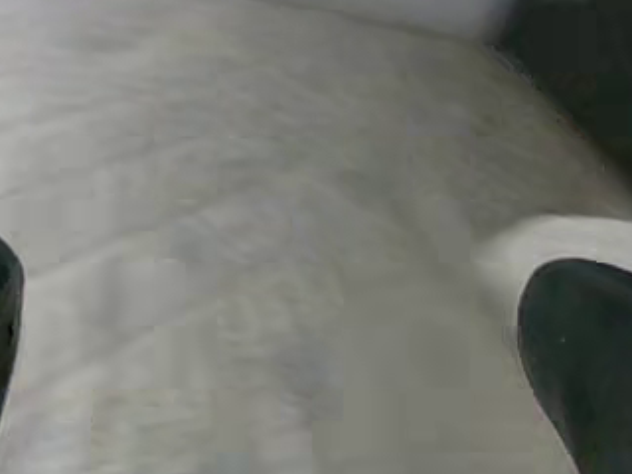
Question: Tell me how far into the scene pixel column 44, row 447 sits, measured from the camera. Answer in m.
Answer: 0.482 metres

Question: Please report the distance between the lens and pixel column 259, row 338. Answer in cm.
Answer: 63.1 centimetres

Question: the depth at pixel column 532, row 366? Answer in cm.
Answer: 10.3 centimetres

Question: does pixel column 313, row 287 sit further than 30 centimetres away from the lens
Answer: yes

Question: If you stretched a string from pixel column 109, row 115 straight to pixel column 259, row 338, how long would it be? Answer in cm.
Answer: 33.8 centimetres

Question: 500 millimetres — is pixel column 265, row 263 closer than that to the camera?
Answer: no

